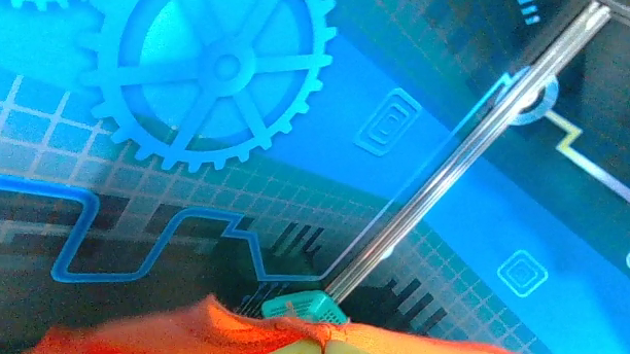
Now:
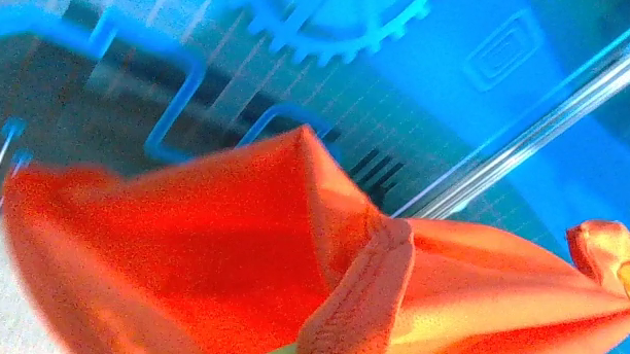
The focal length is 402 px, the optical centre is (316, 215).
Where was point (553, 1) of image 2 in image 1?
[421, 76]
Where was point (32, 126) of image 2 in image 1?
out of view
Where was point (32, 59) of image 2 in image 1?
out of view
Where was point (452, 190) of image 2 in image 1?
[377, 239]
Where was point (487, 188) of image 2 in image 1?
[408, 232]
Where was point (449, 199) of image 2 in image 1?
[375, 248]
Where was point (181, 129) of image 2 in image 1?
[88, 251]
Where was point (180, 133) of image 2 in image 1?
[87, 255]
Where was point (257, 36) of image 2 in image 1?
[147, 160]
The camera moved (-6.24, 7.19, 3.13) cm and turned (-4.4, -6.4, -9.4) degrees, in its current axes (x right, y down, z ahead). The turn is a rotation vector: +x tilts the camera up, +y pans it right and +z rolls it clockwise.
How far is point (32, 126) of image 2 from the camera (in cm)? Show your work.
In image 1: out of view, so can't triangulate
Depth: about 42.3 cm
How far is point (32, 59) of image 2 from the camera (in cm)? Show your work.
In image 1: out of view, so can't triangulate
Depth: about 37.2 cm
